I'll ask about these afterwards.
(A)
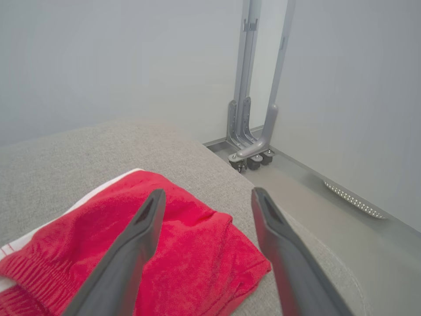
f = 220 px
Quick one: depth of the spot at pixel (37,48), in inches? 19.8
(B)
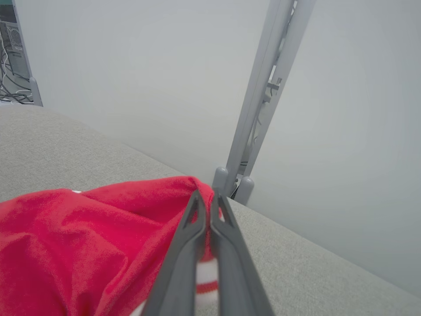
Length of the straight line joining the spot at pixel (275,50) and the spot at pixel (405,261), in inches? 20.4
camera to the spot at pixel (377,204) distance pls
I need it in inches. 18.7
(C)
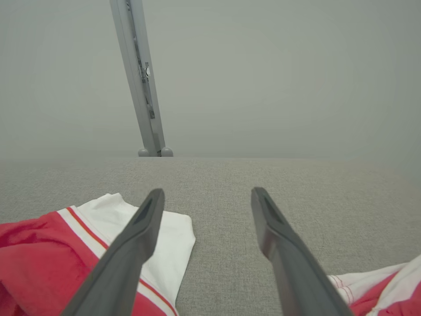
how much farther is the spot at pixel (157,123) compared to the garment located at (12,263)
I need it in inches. 22.3
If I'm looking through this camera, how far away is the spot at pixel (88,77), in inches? 24.8
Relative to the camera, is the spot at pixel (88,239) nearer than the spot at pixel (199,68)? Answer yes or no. yes
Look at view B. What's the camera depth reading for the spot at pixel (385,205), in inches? 18.4
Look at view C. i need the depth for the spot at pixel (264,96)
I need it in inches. 24.7
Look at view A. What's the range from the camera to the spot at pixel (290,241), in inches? 2.8
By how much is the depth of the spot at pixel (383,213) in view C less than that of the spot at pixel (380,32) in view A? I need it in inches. 7.8
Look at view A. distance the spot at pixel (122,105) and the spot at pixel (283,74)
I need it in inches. 20.6
